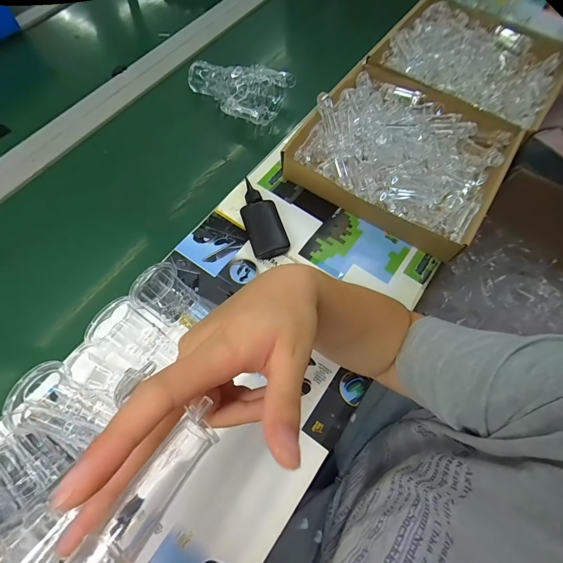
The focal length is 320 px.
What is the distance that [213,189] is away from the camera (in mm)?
675

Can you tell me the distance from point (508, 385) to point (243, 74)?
611 millimetres

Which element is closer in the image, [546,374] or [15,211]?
[546,374]

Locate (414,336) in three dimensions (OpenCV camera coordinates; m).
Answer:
(0.135, 0.056, 0.324)

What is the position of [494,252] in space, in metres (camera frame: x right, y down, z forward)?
(0.505, -0.068, 0.755)

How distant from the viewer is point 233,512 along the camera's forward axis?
14.00 inches

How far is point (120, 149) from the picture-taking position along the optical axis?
600 mm

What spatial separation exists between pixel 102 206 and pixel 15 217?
5.32 inches

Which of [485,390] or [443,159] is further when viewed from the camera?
[443,159]

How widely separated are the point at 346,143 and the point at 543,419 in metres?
0.436

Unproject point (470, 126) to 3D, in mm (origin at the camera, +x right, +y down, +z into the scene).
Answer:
(317, -261, 536)

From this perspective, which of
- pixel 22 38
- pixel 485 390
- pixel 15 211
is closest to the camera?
pixel 485 390

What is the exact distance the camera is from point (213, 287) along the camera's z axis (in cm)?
46.2

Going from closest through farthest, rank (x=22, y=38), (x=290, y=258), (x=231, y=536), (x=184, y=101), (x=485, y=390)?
(x=485, y=390), (x=231, y=536), (x=290, y=258), (x=184, y=101), (x=22, y=38)

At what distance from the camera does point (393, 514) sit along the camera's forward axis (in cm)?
29.5

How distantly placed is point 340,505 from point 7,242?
0.682 m

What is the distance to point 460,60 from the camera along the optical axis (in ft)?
2.020

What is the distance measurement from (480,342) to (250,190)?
14.96 inches

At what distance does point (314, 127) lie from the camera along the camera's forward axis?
0.536 meters

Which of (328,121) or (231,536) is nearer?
(231,536)

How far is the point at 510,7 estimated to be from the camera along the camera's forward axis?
0.752m

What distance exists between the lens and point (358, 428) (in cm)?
54.6

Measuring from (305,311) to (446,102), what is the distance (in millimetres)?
588
